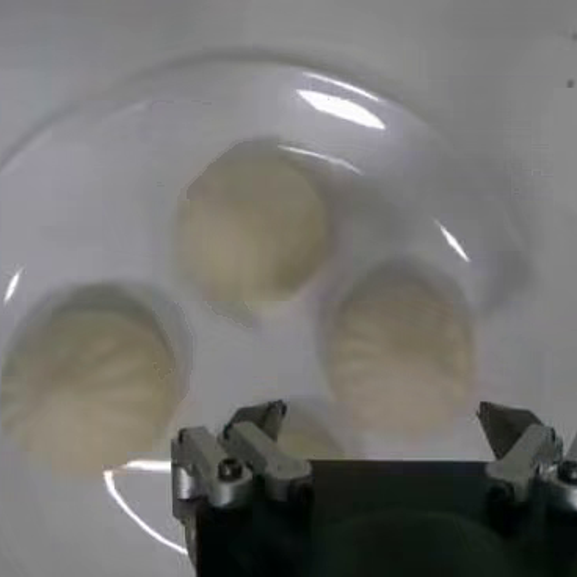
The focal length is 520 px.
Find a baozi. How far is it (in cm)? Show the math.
Pixel: (400, 348)
Opposite edges: (399, 267), (399, 435)
Size in pixels = 435 − 267 = 168 px
Real size ≈ 9.3 cm
Depth = focal length × real size / size in pixels = 520 × 9.3 / 168 = 28.8 cm
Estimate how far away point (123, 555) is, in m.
0.268
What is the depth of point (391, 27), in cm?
29.6
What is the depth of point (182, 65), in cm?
28.3
